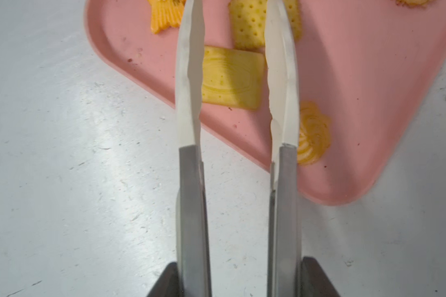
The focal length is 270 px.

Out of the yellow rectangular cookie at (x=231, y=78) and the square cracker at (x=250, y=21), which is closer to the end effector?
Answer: The yellow rectangular cookie.
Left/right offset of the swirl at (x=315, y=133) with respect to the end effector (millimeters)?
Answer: 57 mm right.
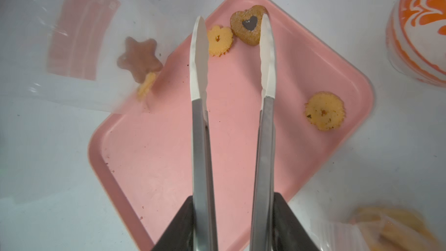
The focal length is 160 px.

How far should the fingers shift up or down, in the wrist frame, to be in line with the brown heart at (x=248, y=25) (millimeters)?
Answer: 84 mm up.
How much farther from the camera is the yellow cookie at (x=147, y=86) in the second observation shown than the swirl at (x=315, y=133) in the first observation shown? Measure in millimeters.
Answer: 37 mm.
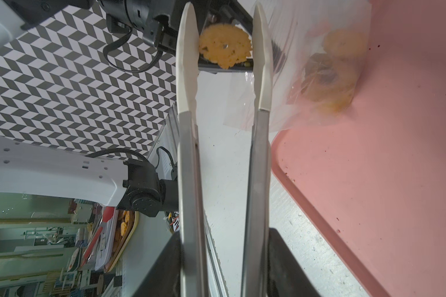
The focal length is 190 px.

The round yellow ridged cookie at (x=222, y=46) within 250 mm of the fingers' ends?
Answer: Yes.
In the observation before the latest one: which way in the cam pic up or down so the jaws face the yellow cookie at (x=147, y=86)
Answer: Up.
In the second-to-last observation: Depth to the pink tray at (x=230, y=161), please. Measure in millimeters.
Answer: Around 196 mm.
